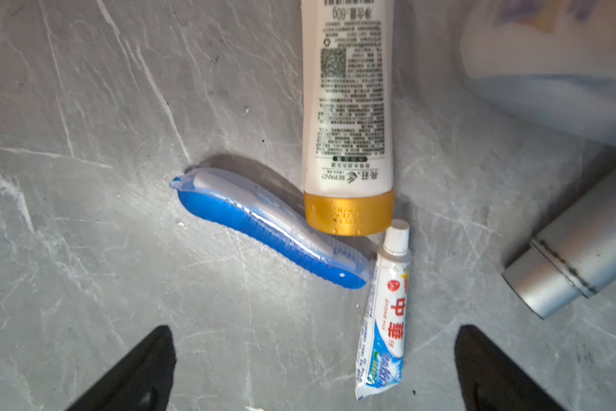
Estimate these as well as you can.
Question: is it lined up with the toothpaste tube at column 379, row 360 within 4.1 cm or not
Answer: no

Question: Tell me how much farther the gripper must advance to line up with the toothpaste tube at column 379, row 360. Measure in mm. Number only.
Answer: 50

